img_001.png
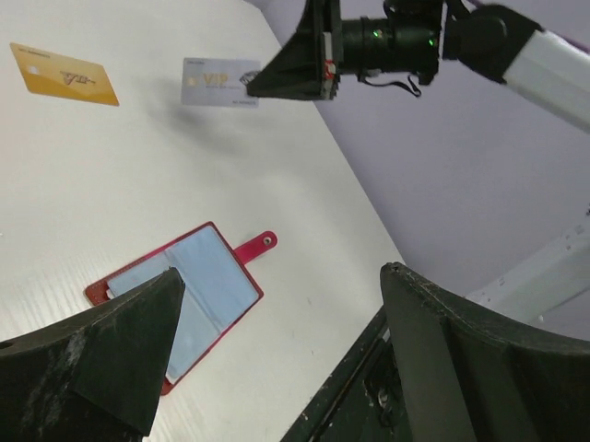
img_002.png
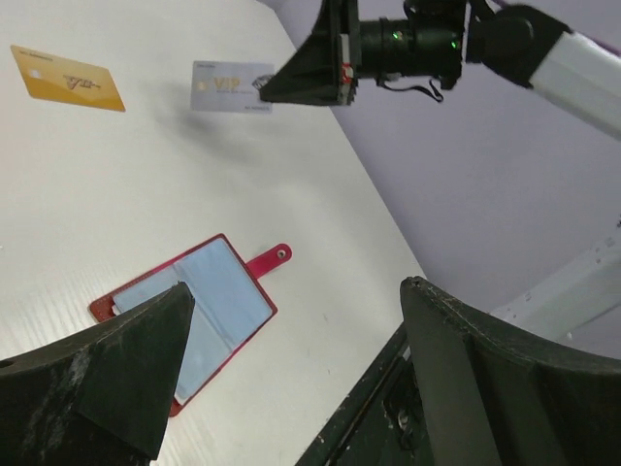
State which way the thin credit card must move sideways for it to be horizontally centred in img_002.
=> right
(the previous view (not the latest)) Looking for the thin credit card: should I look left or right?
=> left
